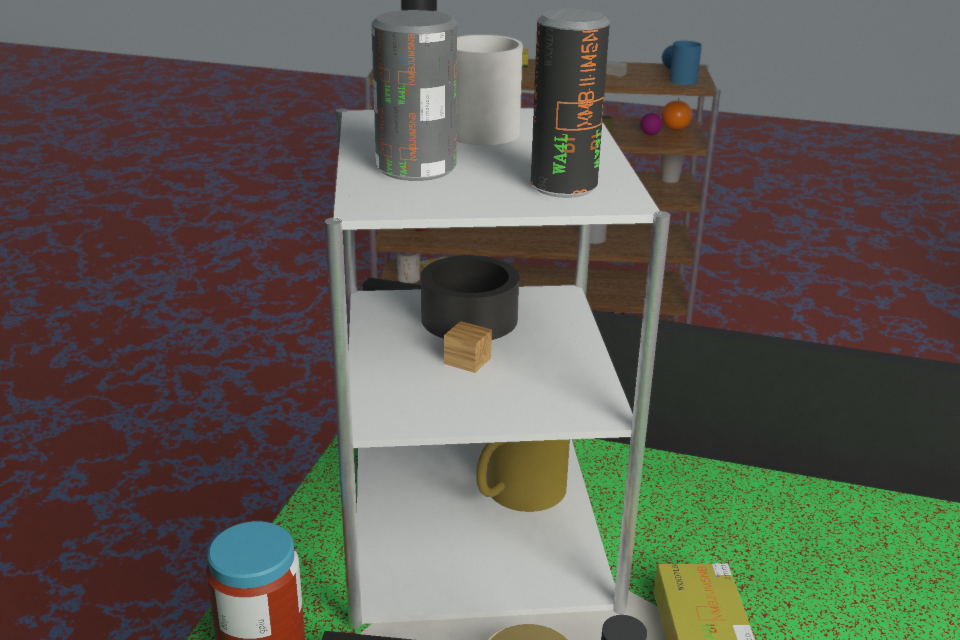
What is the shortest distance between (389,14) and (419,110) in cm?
8.1

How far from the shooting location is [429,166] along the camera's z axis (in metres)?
0.824

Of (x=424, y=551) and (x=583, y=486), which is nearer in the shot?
(x=424, y=551)

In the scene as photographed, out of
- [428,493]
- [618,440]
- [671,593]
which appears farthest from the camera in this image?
[618,440]

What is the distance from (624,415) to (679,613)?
0.185m

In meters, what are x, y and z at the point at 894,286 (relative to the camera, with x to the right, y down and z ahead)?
(1.334, -0.108, 3.340)

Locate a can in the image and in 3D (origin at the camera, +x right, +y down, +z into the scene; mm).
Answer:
(415,94), at (-49, -172, 794)

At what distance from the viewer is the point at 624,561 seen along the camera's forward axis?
929 mm

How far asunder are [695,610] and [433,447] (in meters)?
0.373

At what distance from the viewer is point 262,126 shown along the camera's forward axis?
4.693 meters

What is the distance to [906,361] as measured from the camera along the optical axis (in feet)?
3.630

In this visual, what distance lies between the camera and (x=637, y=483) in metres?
0.889

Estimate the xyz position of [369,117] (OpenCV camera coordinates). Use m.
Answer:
(-0.104, -0.191, 0.978)

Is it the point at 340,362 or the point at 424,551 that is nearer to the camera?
the point at 340,362

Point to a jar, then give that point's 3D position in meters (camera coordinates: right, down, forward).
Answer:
(255, 584), at (-0.182, 0.214, 0.841)

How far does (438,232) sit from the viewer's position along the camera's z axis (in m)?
2.863

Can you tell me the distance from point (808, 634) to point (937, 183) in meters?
3.688

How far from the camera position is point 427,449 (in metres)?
1.173

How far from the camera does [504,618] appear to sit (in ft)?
3.123
